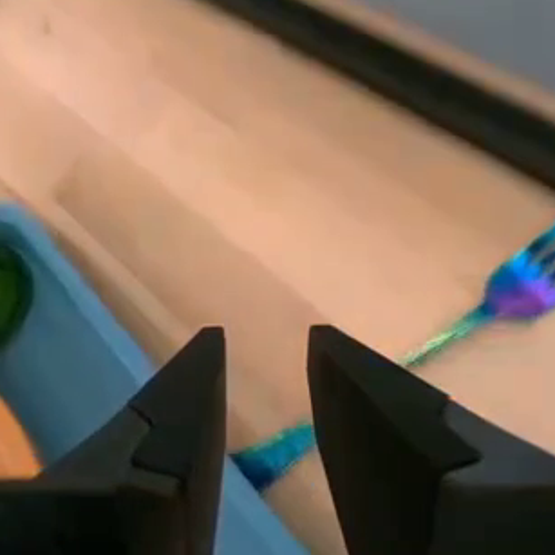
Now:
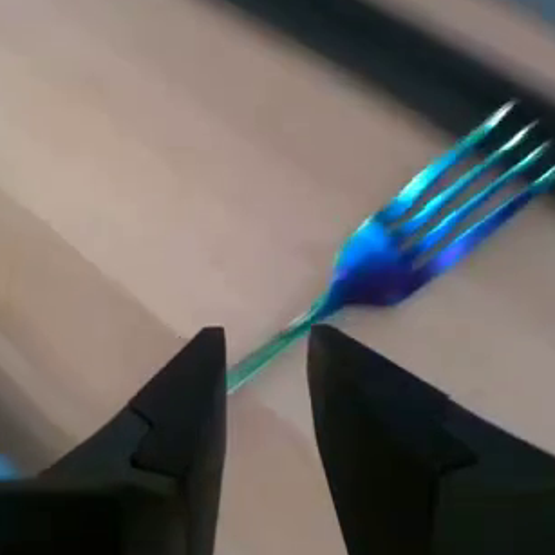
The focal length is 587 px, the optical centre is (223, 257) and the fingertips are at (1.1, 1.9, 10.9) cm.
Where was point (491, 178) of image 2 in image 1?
out of view
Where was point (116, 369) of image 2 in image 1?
[293, 367]
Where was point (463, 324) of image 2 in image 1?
out of view
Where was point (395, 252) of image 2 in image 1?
[528, 280]
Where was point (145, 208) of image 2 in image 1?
[331, 244]
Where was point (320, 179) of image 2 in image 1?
[471, 228]
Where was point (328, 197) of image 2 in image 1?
[477, 242]
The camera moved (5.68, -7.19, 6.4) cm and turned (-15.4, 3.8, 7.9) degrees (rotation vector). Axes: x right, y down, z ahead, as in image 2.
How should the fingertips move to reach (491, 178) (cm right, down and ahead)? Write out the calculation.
Same point in image 1: out of view, so can't triangulate
Depth ≈ 17.3 cm
Right of the camera = (x - centre x) × depth / focal length = (491 - 223) × 17.3 / 587 = 7.9 cm
Down from the camera = (y - centre y) × depth / focal length = (178 - 257) × 17.3 / 587 = -2.3 cm
From the fingertips = (right, down, depth) - fingertips = (7.9, -2.3, 17.3) - (1.1, 1.9, 10.9) = (6.8, -4.2, 6.4) cm
Would the fingertips close on that exact spot? no
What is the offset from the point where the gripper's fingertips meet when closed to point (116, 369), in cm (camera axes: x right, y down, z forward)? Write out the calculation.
Same point in image 1: (293, 367)
Lens distortion: small
With the camera's turn undone = (293, 367) rotated by (15.4, -3.8, -7.9) degrees = (256, 200)
Shift in y = 200 - 369 = -169 px
Pixels from centre = 200 - 257 = -57 px
Depth = (focal length × move down - pixels from centre × move ahead) / shift = (587 × (-7.19) - (-57) × 6.4) / (-169) = (-4220.53 - (-364.8)) / (-169) = -3855.73 / (-169) = 22.8 cm
Right of the camera = (x - centre x) × depth / focal length = (116 - 223) × 22.8 / 587 = -4.2 cm
Down from the camera = (y - centre y) × depth / focal length = (369 - 257) × 22.8 / 587 = 4.4 cm
From the fingertips = (right, down, depth) - fingertips = (-4.2, 4.4, 22.8) - (1.1, 1.9, 10.9) = (-5.3, 2.5, 11.9) cm
Would the fingertips close on that exact spot? no
